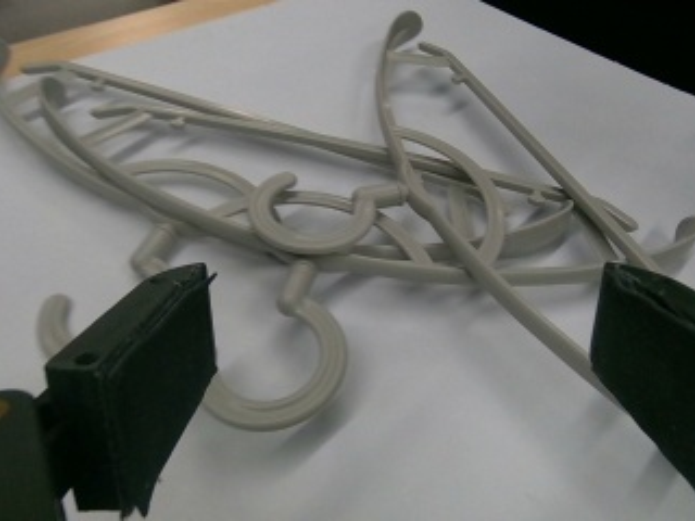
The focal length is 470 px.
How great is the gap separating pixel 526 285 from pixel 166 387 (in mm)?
212

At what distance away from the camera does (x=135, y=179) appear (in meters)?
0.26

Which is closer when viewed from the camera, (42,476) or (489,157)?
(42,476)

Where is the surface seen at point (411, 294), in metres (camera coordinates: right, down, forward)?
(0.034, 0.018, 0.248)

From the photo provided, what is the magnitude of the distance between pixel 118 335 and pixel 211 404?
0.12 m

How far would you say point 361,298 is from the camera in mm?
245

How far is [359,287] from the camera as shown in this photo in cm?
24.8

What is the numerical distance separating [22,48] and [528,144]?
0.41 metres

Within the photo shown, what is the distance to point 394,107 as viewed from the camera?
357mm

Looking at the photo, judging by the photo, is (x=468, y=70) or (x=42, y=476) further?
(x=468, y=70)

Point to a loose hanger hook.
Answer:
[331,361]

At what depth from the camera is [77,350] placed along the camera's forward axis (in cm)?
6.7

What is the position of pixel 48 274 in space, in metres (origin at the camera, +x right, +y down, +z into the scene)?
(-0.152, 0.007, 0.241)

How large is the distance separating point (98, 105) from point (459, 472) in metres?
0.33

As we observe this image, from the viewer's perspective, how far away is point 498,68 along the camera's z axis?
1.331ft

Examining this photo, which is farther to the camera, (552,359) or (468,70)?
(468,70)

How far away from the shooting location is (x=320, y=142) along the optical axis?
0.31 metres

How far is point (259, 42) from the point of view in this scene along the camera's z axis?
40.5 cm
